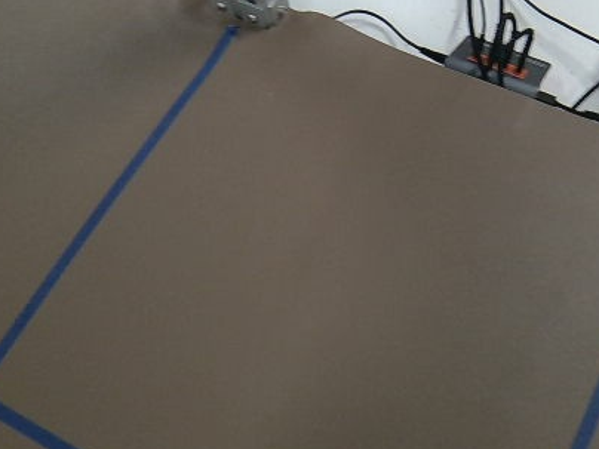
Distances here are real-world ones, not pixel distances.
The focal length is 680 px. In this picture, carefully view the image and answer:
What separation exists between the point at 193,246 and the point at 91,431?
14.6cm

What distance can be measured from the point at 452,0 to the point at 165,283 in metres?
0.421

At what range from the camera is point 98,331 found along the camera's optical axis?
50.7 centimetres

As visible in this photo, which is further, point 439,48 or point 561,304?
point 439,48

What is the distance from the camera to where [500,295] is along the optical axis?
48.0 cm

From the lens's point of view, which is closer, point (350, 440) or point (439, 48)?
point (350, 440)

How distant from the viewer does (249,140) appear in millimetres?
549

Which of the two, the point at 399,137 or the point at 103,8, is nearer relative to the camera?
the point at 399,137

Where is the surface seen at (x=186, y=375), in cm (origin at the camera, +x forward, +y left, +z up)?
(48.8, 7.9, -10.6)

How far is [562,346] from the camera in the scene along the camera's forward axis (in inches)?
18.17

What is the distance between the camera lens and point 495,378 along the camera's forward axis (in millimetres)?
460

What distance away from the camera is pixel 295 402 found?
0.471 meters

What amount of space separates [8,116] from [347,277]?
31.2 cm

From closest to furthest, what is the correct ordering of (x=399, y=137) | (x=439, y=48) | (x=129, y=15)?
1. (x=399, y=137)
2. (x=129, y=15)
3. (x=439, y=48)

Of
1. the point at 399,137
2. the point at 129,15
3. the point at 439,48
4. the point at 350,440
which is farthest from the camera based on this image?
the point at 439,48

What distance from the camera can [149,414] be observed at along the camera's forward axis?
48.1 centimetres

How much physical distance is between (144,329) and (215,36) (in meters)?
0.253

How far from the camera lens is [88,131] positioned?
569mm

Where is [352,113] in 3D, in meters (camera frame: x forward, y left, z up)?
(0.546, -0.042, 0.089)

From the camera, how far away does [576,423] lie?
1.453 ft

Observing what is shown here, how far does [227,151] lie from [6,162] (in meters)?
0.177

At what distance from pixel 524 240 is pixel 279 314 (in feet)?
0.614

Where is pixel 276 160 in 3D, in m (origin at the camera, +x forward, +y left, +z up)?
(0.539, 0.018, 0.050)
